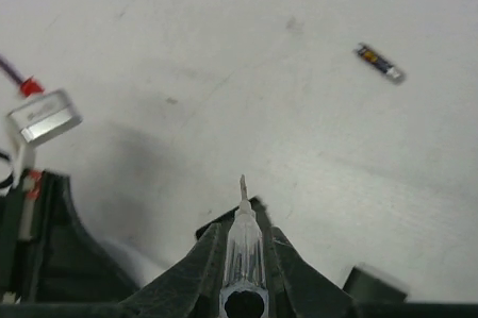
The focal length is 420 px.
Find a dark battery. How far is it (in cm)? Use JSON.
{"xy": [368, 54], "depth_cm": 31.9}
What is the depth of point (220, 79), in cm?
37.3
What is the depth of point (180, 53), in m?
0.396
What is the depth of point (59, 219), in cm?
31.1
